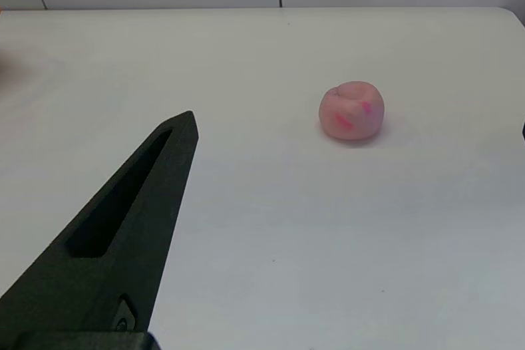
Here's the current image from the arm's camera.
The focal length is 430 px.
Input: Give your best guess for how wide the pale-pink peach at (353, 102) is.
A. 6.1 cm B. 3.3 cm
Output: A
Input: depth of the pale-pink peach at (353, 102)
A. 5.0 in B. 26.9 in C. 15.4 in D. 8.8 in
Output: C
